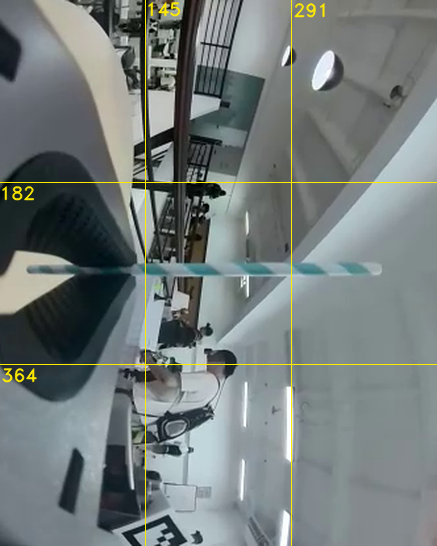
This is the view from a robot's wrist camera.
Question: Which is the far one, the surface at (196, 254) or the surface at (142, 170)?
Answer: The surface at (196, 254).

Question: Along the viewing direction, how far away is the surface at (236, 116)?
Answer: 5.26 m.

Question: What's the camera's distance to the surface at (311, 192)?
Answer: 4.28 m.

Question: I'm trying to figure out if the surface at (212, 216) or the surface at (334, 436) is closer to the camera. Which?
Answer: The surface at (334, 436).

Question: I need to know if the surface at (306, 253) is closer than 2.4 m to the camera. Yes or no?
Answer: Yes.

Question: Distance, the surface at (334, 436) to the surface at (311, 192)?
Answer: 5.04 m.

